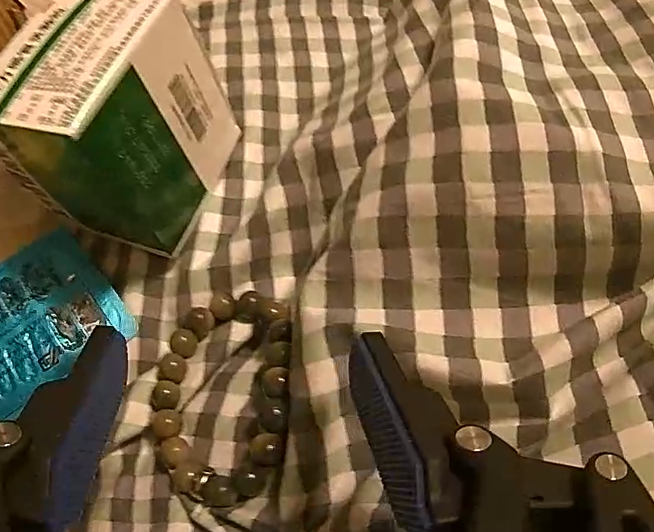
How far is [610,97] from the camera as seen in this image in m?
0.147

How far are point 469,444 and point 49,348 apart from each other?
17.8cm

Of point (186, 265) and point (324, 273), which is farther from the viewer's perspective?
point (186, 265)

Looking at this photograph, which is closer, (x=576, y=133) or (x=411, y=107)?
(x=576, y=133)

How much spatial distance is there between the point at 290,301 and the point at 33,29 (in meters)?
0.161

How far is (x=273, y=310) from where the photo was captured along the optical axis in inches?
7.80

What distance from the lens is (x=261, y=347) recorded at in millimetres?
195

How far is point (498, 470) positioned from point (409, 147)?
0.374 feet

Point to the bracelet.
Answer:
(231,395)

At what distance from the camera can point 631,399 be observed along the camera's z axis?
0.371 ft

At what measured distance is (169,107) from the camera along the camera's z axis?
0.178m

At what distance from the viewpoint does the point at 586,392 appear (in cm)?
12.8

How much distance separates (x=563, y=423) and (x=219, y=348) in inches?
5.19

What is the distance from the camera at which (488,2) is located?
18.0 cm

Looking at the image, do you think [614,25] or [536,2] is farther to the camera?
[536,2]

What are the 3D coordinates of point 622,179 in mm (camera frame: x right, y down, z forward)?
(94, -24, 135)

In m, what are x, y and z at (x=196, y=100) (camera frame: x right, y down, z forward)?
(-0.054, -0.069, 0.195)

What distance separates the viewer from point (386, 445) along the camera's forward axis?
96mm
